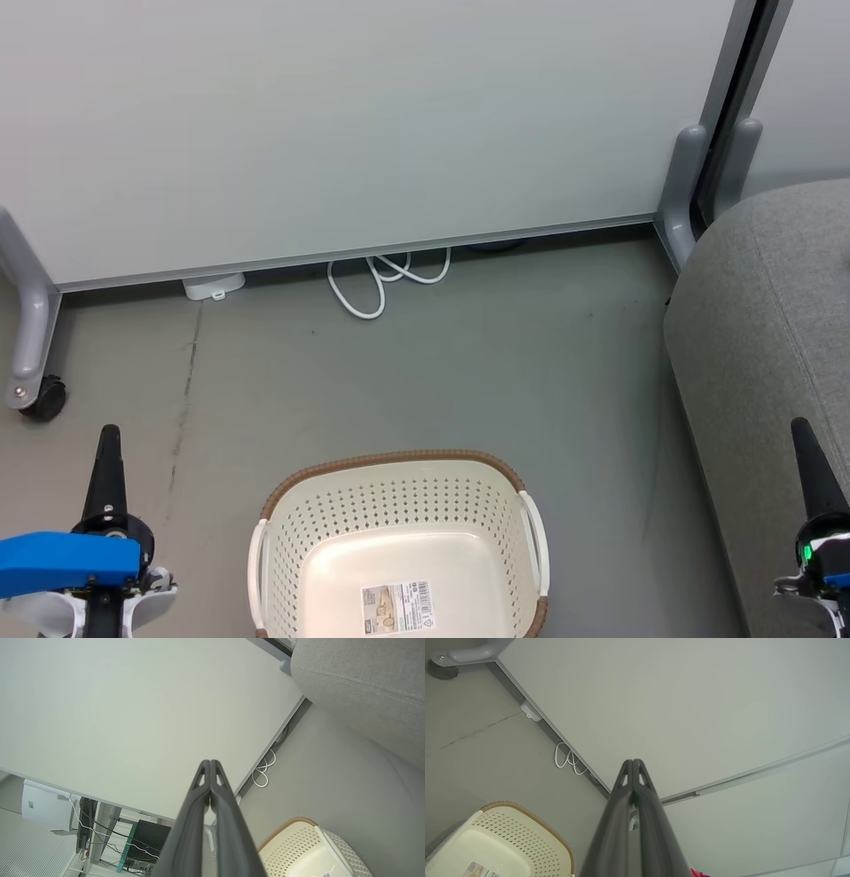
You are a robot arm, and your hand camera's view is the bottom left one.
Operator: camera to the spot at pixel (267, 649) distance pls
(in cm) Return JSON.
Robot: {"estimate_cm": 59.4}
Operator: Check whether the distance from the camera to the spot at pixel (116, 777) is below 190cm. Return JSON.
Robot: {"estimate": true}
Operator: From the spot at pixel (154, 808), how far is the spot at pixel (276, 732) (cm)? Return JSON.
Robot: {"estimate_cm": 77.5}
